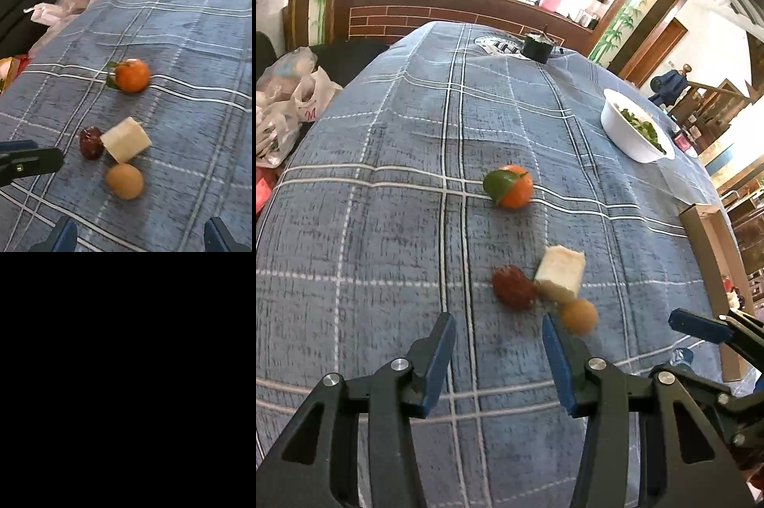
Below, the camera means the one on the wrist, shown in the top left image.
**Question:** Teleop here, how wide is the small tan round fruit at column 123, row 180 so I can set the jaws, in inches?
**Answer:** 1.2 in

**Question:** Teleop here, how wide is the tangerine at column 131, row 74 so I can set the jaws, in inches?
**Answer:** 1.4 in

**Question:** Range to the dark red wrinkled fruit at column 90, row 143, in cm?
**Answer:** 20.9 cm

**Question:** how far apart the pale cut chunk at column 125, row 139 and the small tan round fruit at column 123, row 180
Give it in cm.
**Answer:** 3.2 cm

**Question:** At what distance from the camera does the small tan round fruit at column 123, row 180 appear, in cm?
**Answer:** 18.0 cm

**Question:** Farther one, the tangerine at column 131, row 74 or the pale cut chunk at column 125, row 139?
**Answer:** The tangerine

